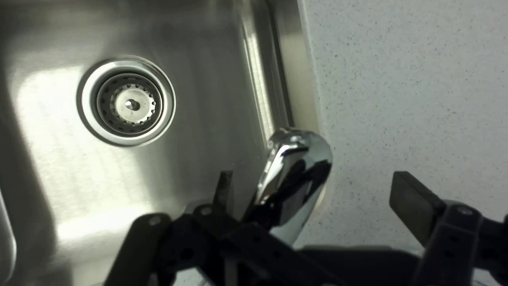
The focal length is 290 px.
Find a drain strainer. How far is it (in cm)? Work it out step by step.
Position in the image: (127, 94)
Edges: (127, 59), (127, 145)
Size in the image = 145 - 59 = 86 px
Actual size ~ 11.4 cm
Distance from the camera = focal length * actual size / size in the image = 290 * 11.4 / 86 = 38.4 cm
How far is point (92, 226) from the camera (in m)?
0.383
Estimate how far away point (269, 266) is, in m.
0.080
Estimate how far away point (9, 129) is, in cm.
35.3
